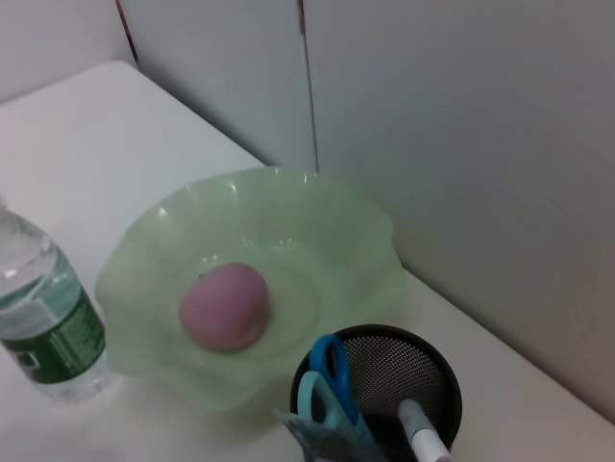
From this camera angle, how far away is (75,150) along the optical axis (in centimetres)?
63.0

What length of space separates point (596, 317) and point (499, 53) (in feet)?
0.521

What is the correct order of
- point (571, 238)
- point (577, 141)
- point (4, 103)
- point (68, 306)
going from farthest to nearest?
point (4, 103) > point (68, 306) > point (571, 238) > point (577, 141)

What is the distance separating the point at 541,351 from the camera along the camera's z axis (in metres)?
0.393

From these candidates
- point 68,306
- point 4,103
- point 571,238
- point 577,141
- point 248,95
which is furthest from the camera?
point 4,103

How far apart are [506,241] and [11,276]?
0.961 feet

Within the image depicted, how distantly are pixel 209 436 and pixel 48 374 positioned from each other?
112mm

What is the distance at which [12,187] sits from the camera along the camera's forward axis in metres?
0.594

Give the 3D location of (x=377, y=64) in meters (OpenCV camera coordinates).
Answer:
(0.040, -0.107, 0.374)

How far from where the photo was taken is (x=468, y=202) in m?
0.372

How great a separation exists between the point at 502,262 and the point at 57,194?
1.410 feet

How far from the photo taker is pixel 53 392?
1.317 feet

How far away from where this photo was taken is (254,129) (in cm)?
58.8

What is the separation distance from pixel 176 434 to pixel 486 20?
0.314 metres

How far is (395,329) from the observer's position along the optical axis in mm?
313

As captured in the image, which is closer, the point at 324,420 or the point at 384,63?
the point at 324,420

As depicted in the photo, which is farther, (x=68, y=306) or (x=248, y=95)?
(x=248, y=95)

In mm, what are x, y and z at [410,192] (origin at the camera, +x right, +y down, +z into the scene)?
(69, -29, 416)

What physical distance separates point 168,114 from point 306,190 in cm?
26.3

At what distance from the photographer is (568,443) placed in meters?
0.366

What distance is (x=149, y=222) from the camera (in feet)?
1.513

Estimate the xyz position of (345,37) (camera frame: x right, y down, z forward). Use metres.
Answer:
(0.021, -0.129, 0.386)

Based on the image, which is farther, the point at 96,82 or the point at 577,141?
the point at 96,82
